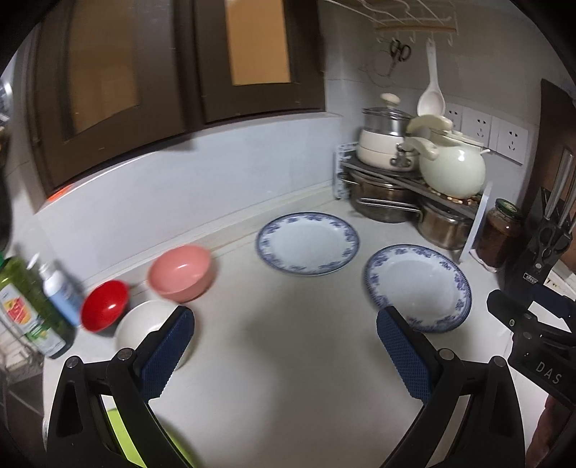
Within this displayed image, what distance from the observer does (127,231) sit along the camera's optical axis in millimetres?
355

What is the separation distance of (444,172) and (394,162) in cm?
13.2

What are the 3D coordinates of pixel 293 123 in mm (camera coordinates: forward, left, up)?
(451, -19, 275)

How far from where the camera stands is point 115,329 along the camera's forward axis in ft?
0.844

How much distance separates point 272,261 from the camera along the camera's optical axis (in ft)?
1.386

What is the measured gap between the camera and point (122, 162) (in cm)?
29.8

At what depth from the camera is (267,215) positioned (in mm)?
522

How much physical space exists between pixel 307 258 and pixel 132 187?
36.8 cm

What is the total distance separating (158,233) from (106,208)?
12.4 cm

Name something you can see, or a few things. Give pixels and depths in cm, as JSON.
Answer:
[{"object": "white bowl", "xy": [139, 324], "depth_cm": 28.0}]

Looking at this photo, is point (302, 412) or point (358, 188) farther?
point (358, 188)

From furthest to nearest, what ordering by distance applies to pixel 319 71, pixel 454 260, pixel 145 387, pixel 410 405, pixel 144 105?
pixel 319 71 > pixel 454 260 > pixel 144 105 > pixel 410 405 > pixel 145 387

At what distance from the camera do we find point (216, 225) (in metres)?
0.466

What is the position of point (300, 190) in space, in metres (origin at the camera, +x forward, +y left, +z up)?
(0.560, -0.038, 0.139)

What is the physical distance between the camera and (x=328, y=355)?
0.269 metres

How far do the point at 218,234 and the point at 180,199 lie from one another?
115mm

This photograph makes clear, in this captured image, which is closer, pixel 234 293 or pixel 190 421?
pixel 190 421

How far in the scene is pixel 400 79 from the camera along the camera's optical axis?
37.8 centimetres
